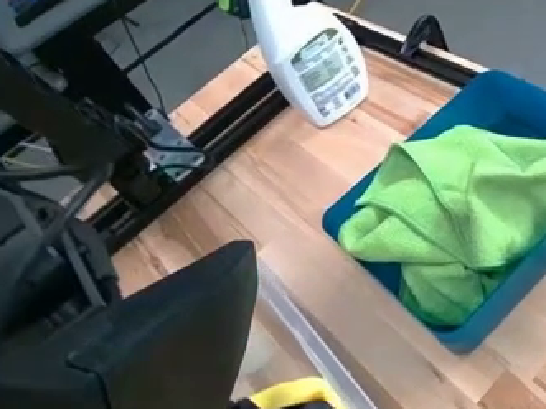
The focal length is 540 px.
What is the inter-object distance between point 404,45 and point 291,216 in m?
0.284

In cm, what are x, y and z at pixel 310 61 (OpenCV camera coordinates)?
(4.8, -17.3, 64.8)

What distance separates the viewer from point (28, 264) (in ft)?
1.047

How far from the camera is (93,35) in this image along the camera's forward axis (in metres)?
0.989

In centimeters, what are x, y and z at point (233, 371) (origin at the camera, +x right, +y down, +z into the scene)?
(-0.6, 2.9, 10.0)

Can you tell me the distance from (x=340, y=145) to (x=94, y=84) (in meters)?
0.550

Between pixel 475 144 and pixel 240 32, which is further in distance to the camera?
pixel 240 32

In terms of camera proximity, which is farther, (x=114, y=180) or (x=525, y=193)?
(x=114, y=180)

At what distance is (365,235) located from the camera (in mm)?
470

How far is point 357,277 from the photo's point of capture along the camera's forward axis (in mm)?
554

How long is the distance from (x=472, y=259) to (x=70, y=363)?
39.1 cm

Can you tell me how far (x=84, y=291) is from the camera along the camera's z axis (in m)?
0.320

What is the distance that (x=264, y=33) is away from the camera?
63.2 centimetres

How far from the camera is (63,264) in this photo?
0.321 metres

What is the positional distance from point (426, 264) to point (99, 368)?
0.413m

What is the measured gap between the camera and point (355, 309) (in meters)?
0.533

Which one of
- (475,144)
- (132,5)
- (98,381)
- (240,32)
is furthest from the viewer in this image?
(240,32)

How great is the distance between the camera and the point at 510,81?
20.83 inches

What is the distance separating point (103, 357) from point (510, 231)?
406mm

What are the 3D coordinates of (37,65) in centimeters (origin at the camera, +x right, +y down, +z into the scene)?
(-38.8, -23.7, 98.8)

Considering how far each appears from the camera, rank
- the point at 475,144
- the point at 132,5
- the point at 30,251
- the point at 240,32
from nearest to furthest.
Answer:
the point at 30,251, the point at 475,144, the point at 132,5, the point at 240,32

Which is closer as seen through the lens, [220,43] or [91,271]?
[91,271]

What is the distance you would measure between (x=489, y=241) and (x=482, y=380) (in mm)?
121
